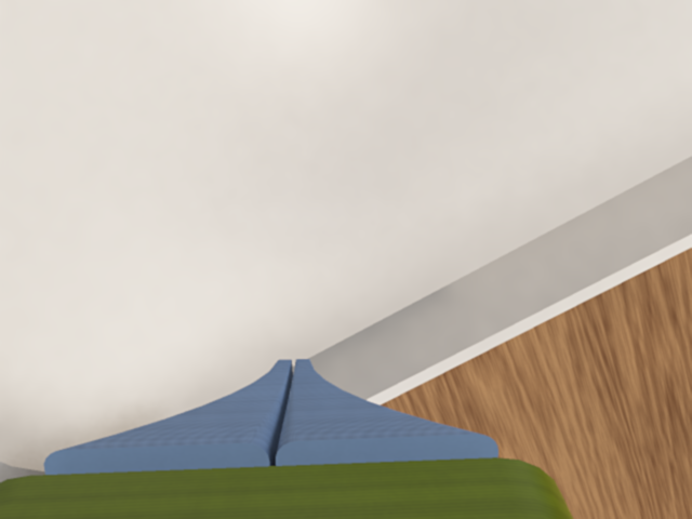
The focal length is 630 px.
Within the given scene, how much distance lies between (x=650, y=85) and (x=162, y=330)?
141 mm

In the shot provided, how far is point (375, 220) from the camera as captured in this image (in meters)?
0.163

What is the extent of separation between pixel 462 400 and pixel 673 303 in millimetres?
67

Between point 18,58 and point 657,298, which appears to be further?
point 657,298

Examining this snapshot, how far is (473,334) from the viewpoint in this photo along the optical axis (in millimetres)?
146

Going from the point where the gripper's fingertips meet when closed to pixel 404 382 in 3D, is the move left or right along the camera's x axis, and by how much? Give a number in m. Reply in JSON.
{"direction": "right", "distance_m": 0.025}

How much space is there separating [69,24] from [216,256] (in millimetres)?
64

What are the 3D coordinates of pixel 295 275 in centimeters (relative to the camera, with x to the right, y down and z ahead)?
(-1.3, 0.4, 16.8)

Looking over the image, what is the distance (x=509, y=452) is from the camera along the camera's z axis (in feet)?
0.653

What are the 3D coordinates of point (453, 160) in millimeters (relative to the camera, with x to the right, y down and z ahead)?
(27, -25, 159)

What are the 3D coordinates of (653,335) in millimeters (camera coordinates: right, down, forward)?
(91, 23, 186)

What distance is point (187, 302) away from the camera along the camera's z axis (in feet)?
0.556

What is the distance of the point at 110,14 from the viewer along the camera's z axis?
0.141 meters

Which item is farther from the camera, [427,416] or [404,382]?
[427,416]

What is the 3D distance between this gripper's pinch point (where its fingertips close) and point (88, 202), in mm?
71

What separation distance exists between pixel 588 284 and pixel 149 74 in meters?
0.111

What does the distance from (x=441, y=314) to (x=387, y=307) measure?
18 millimetres

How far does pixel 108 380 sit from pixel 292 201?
0.243ft

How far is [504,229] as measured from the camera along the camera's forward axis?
167 mm

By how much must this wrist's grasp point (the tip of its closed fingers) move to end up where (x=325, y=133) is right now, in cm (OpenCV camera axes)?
(0.6, -5.9, 1.8)

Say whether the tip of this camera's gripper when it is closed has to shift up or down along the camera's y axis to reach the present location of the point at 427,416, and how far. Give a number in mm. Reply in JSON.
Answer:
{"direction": "down", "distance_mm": 20}

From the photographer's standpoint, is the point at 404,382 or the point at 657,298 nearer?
the point at 404,382

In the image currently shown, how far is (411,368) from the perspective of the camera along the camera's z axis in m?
0.148

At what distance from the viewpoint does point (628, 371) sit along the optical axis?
0.623 feet

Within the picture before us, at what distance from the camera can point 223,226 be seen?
0.531 feet
